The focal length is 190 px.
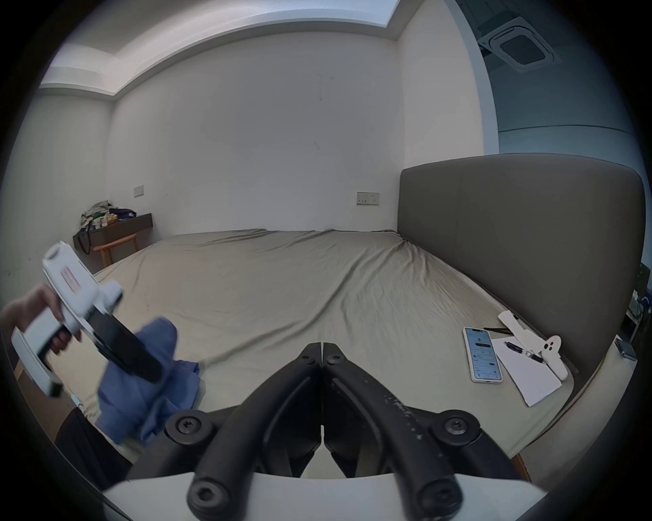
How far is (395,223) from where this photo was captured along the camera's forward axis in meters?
1.468

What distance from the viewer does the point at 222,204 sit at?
4.486 ft

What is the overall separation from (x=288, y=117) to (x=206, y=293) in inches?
52.55

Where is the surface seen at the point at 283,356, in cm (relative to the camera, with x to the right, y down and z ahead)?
(-8.4, 18.8, 34.4)

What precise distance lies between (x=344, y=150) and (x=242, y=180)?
31.77 inches

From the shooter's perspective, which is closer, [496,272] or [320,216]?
[496,272]

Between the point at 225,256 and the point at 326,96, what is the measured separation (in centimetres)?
134.4

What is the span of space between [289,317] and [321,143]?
127.6cm

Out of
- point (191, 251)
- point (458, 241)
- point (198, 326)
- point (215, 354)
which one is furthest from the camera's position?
point (191, 251)

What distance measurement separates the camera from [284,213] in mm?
1423

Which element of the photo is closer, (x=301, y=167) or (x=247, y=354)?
(x=247, y=354)

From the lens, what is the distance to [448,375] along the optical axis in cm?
27.6

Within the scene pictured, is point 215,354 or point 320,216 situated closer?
point 215,354

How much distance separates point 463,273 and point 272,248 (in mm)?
935

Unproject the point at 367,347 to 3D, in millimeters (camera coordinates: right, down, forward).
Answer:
(87, 180, 373)

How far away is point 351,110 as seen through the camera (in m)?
1.156

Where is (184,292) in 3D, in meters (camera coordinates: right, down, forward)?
(-0.481, 0.108, 0.538)

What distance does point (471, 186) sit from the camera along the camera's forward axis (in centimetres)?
58.1

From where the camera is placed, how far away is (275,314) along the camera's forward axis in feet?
1.552

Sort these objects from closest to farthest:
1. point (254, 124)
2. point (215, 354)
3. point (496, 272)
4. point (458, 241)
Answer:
point (215, 354)
point (496, 272)
point (458, 241)
point (254, 124)

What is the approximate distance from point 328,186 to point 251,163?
621 mm

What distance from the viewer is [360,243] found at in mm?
1137

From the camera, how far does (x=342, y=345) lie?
37.9 cm
